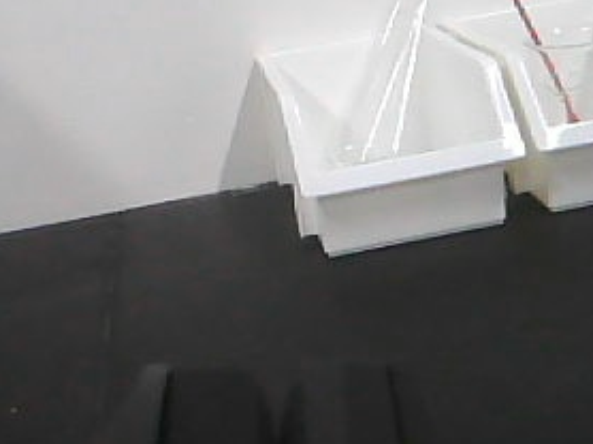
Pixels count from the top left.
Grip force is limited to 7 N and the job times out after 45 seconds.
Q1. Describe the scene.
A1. Two white open bins sit side by side on a black surface against a pale wall, with the right one cut off by the frame. A clear, shiny object leans in the left bin, and a thin red striped item is in the right one. Dark gripper fingers show at the bottom edge.

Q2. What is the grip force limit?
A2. The grip force limit is 7 N.

Q3. Roughly how far is the spot at pixel (417, 216) from the white bins at (406, 201) in the actual scene? Use a full sentence.
A3. The distance from the spot at pixel (417, 216) to the white bins at (406, 201) is 1.5 cm.

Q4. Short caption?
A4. White bins on a black surface

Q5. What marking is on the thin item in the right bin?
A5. Red stripes or bands

